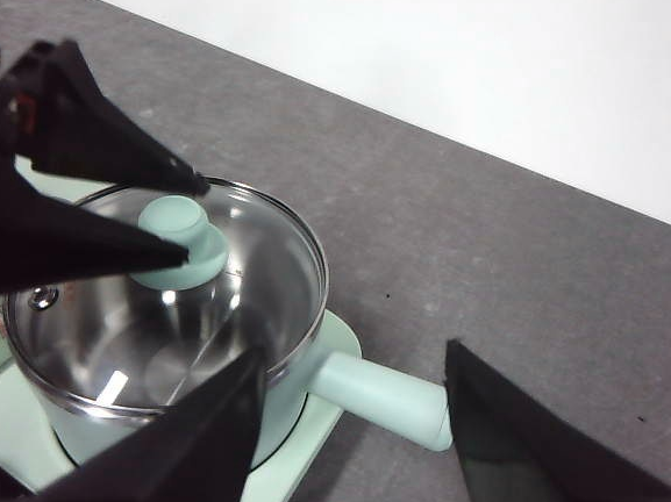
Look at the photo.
lateral correction for the lid at pixel 265,259 = left
depth reading for the lid at pixel 265,259 = 31.7 cm
